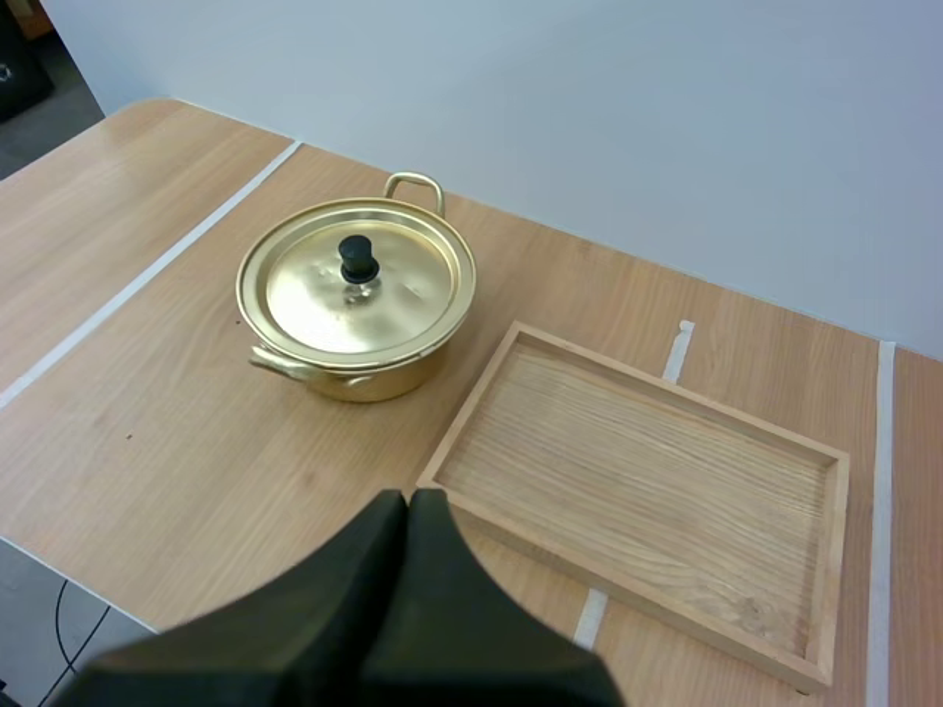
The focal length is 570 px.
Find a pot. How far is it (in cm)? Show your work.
Location: (355, 293)
Endpoints: (261, 339), (470, 255)
Apparent size = sqrt((470 - 261)^2 + (339 - 255)^2) = 225 px
Actual size: about 16.0 cm
Distance from the camera = focal length * actual size / apparent size = 570 * 16.0 / 225 = 40.5 cm
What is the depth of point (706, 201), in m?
0.47
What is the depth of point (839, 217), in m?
0.43
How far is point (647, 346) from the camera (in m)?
0.48
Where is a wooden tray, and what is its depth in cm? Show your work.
Location: (675, 501)
Endpoints: (471, 396), (838, 580)
Apparent size = sqrt((838 - 471)^2 + (580 - 396)^2) = 411 px
Actual size: about 25.8 cm
Distance from the camera = focal length * actual size / apparent size = 570 * 25.8 / 411 = 35.8 cm
